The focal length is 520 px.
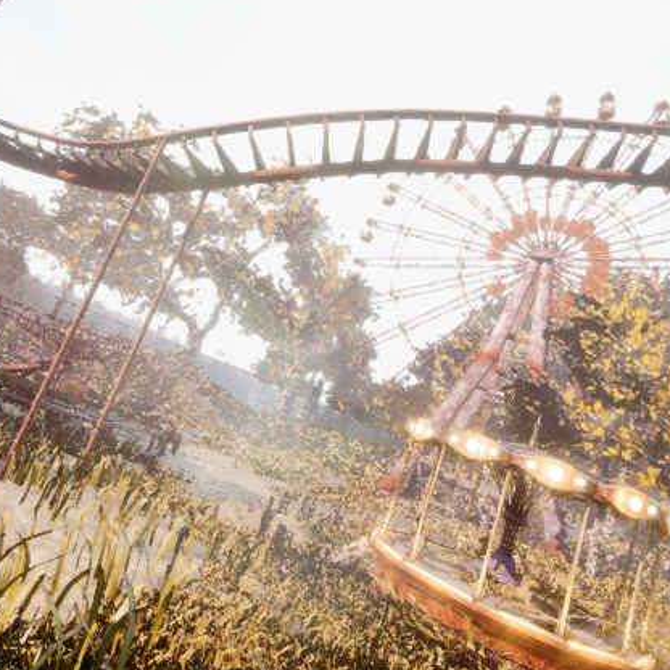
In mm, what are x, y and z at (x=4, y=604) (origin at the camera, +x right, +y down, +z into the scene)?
(-4358, 3496, 6937)

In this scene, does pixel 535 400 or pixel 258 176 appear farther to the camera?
pixel 535 400

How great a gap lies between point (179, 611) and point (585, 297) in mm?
34423

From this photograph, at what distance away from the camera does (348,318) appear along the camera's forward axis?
61722mm

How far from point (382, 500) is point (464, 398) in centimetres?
1427

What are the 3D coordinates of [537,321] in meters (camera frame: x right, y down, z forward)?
(19.44, -1.63, 50.85)

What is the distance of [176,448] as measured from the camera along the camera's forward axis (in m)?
25.8

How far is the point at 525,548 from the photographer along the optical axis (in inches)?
1649

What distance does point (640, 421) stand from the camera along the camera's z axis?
3703cm

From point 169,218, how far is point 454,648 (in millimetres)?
52592

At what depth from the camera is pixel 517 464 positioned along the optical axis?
44.4 feet

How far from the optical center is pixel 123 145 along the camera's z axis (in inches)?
569

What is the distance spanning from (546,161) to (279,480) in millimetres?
22949

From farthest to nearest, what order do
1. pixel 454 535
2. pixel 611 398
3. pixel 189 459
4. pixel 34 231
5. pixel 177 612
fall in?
pixel 34 231 → pixel 454 535 → pixel 611 398 → pixel 189 459 → pixel 177 612

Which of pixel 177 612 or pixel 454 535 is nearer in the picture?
pixel 177 612

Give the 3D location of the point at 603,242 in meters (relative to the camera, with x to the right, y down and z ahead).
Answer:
(26.94, -9.63, 52.56)

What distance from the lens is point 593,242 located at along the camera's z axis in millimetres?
54699

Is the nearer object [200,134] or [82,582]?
[82,582]

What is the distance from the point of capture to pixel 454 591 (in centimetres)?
1343

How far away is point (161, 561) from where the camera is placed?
1020cm

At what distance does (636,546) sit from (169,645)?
8754 centimetres

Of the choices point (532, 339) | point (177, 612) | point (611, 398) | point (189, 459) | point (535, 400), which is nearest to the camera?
point (177, 612)

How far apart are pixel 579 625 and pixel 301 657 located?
11085mm
